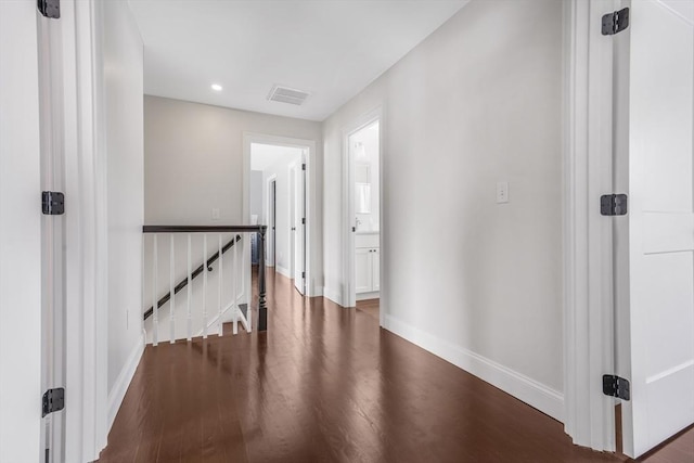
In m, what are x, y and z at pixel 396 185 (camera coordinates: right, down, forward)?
(0.45, -0.42, 2.82)

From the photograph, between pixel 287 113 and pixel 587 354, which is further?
pixel 287 113

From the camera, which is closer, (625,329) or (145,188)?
(625,329)

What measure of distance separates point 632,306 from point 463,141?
4.25ft

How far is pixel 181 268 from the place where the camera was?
362cm

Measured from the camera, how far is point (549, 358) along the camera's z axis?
1595 mm

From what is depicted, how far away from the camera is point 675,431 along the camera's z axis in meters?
1.41

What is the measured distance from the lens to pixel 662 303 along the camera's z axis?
1385mm

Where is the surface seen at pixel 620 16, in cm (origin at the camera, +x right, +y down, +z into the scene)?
(111, -87, 125)

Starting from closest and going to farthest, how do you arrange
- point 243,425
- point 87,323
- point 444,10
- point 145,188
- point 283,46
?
point 87,323
point 243,425
point 444,10
point 283,46
point 145,188

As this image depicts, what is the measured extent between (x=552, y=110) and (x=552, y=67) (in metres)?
0.21

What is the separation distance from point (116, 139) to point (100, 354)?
3.73ft

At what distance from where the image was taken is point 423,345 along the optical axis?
2.46 meters

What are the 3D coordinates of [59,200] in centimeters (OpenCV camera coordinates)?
(-110, -12, 118)

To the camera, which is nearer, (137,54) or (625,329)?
(625,329)

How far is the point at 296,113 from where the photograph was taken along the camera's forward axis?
13.2 feet

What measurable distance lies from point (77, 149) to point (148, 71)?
2.24 m

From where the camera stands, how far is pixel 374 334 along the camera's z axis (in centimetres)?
281

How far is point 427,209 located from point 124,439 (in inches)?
88.5

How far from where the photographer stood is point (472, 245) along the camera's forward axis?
2057mm

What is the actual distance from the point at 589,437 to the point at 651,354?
0.45 m

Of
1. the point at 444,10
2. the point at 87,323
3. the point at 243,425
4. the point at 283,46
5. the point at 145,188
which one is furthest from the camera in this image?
the point at 145,188

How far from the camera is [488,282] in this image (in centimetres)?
194
